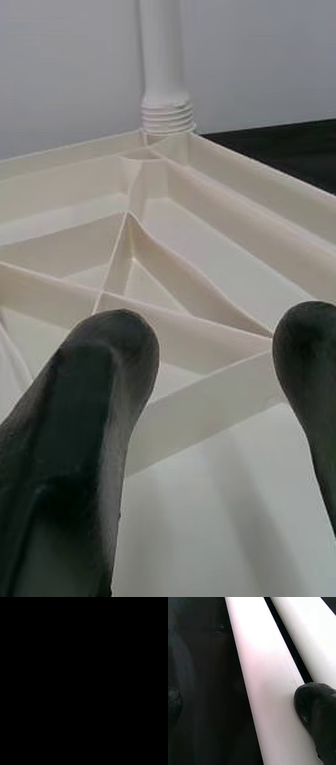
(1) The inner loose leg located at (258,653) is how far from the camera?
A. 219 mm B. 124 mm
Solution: B. 124 mm
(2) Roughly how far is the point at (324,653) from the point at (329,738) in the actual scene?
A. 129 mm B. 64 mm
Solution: B. 64 mm
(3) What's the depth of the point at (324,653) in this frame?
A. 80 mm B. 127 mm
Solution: B. 127 mm
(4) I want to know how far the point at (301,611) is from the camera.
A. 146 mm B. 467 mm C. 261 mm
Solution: A. 146 mm
